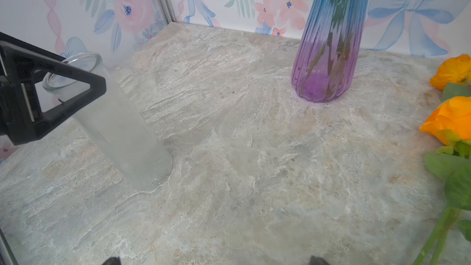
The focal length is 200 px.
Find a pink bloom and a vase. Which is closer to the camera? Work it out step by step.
Pink bloom: at (132, 3), depth ≈ 64.8 cm
Vase: at (327, 53), depth ≈ 32.3 cm
Compare the depths: 32.3 < 64.8
Closer: vase
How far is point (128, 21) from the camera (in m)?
0.658
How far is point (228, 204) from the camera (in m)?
0.313
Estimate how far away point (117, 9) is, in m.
0.617
